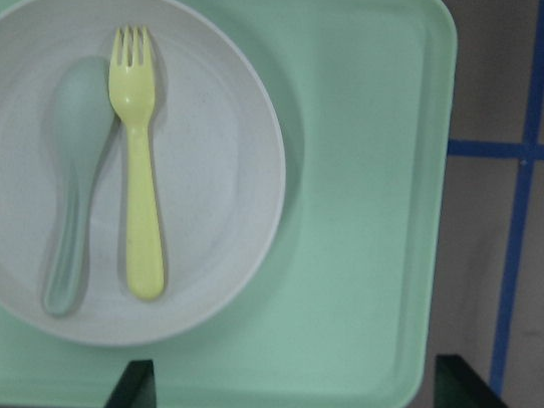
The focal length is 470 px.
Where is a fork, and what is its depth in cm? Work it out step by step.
Position in the image: (130, 82)
Opposite edges: (129, 26), (142, 298)
Span in the image = sqrt((142 - 129)^2 + (298 - 26)^2) = 272 px
Actual span: about 15.9 cm
Depth = focal length * actual span / span in the image = 470 * 15.9 / 272 = 27.5 cm
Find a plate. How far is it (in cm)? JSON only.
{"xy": [218, 148], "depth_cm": 27.5}
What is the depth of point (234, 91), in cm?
26.5
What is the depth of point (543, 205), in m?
0.29
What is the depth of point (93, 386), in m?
0.30
